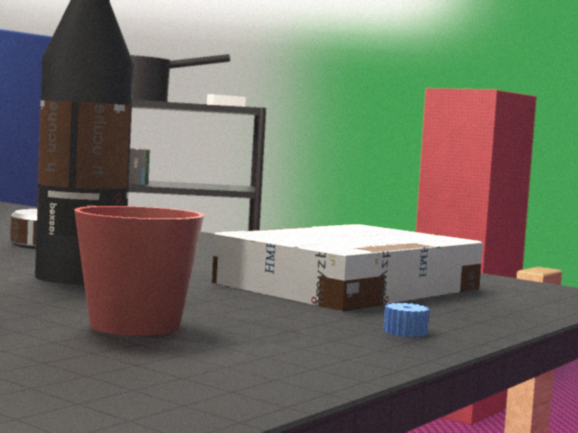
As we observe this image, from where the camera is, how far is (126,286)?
1.965 ft

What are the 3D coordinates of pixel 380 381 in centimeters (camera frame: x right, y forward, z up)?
(5.1, 52.9, -9.2)

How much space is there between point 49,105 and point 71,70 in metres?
0.036

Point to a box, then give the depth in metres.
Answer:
(346, 265), 0.726 metres

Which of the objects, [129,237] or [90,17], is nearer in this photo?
[129,237]

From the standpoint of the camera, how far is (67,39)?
773mm

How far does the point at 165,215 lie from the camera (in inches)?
26.25

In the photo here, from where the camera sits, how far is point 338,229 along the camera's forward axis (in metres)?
0.909

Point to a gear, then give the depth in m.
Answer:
[406,320], 0.650 m

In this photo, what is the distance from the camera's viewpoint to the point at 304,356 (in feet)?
1.889

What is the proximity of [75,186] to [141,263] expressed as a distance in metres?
0.205

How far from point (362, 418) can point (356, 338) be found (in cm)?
14.7

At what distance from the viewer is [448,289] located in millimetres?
838

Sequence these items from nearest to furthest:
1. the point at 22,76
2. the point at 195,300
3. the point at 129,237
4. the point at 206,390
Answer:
1. the point at 206,390
2. the point at 129,237
3. the point at 195,300
4. the point at 22,76

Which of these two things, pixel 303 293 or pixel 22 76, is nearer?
pixel 303 293

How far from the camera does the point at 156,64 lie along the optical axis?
2.474 m

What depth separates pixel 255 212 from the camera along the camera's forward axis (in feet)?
8.113

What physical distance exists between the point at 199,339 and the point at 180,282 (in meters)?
0.040

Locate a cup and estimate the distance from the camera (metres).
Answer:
[137,266], 0.596 metres

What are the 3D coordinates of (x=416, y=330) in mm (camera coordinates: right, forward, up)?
(88, 653, -79)
